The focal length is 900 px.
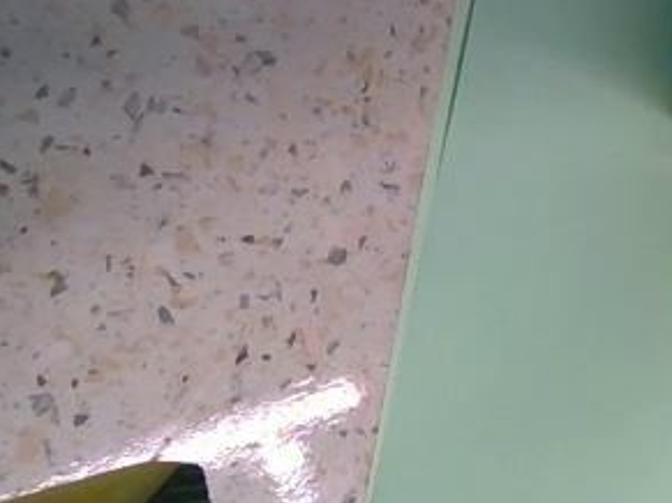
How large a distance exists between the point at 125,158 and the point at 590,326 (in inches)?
4.12

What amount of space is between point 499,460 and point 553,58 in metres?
0.084

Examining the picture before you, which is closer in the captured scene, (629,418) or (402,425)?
(402,425)

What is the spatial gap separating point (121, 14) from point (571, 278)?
0.104m

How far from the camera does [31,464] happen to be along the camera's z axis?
0.141 metres

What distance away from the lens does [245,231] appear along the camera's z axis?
0.150 meters

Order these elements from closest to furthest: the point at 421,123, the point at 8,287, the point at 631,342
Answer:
the point at 8,287 → the point at 421,123 → the point at 631,342

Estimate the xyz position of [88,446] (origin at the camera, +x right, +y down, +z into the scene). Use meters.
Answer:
(-0.036, 0.029, 0.145)

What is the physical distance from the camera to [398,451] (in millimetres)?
175

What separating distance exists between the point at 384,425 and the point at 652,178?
0.079 metres

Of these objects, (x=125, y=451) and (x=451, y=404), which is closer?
(x=125, y=451)

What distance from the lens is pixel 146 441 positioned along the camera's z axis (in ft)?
0.491

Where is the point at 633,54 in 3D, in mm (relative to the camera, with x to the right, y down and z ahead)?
(63, -42, 181)

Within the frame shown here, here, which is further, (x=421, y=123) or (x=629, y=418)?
(x=629, y=418)

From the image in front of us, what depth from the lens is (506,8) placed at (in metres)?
0.162

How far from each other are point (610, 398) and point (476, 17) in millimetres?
91

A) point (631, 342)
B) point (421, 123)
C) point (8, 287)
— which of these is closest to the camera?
point (8, 287)

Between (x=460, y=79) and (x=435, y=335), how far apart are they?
0.049 m

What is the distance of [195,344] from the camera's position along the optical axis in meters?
0.150

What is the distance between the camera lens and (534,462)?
19.3 cm

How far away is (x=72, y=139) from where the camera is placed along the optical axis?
0.438ft

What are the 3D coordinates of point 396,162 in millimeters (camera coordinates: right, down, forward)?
(11, -16, 162)

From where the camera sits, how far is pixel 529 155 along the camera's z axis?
17.5cm
